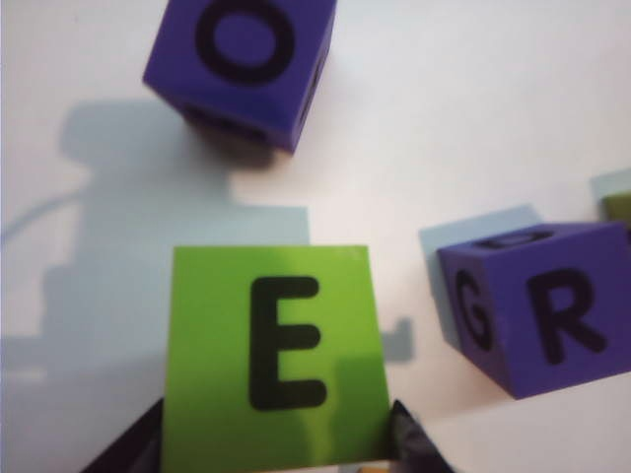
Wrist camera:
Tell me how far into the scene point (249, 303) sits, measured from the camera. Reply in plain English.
10.5 cm, roughly.
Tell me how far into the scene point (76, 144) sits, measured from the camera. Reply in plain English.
19.2 cm, roughly.
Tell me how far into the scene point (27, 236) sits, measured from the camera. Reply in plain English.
19.1 cm, roughly.
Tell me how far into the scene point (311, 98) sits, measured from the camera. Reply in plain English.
18.1 cm, roughly.
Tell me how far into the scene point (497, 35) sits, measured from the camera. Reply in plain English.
19.9 cm, roughly.
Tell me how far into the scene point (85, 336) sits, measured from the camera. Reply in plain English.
19.3 cm, roughly.
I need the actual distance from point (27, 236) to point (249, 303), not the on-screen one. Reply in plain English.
My estimate is 14.0 cm.
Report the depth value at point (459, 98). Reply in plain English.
About 19.9 cm from the camera.
